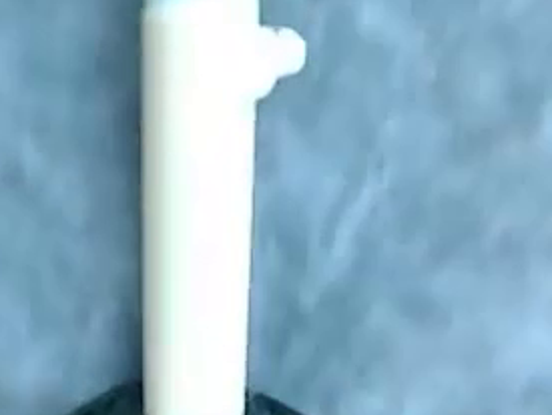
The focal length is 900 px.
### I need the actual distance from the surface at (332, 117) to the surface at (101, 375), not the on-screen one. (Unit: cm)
5.3 cm

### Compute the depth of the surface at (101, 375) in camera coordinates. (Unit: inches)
5.3 in

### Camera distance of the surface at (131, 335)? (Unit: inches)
5.2 in

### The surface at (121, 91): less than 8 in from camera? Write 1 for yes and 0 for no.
1

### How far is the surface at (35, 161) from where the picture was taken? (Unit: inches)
4.8 in

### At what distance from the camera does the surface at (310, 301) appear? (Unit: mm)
127 mm

